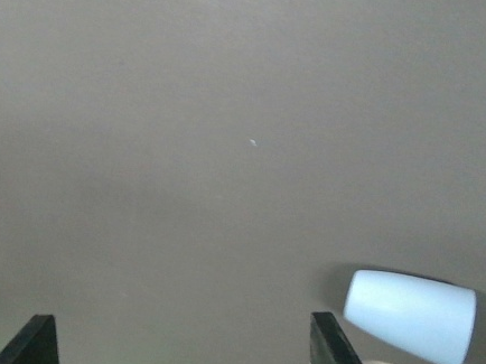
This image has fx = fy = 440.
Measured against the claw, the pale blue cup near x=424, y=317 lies right.
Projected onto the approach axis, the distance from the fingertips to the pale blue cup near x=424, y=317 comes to twenty-two centimetres.
